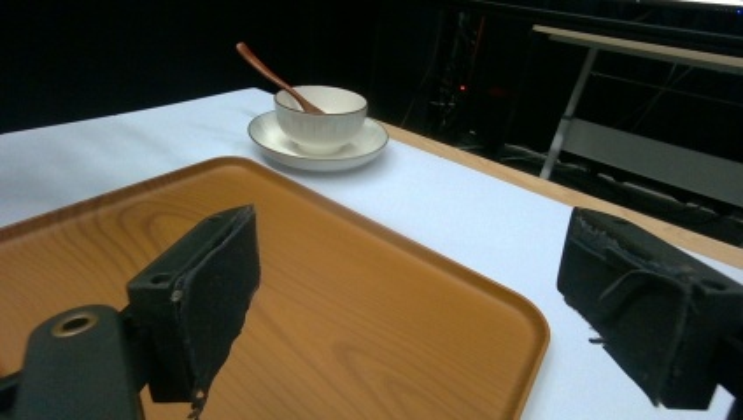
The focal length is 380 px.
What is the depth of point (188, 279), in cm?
6.7
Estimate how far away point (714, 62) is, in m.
0.907
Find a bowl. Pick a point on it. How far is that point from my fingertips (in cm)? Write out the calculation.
Where the fingertips would meet: at (400, 239), depth ≈ 11.2 cm
Bowl: at (321, 132), depth ≈ 43.6 cm
Ahead = object depth - fingertip depth = 43.6 - 11.2 = 32.4 cm
Right of the fingertips ≈ -6.4 cm
Down from the fingertips ≈ -9.9 cm
Total distance = √(ahead² + right² + down²) = √(32.4² + (-6.4)² + (-9.9)²) = 34.5 cm
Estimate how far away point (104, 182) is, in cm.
38.6
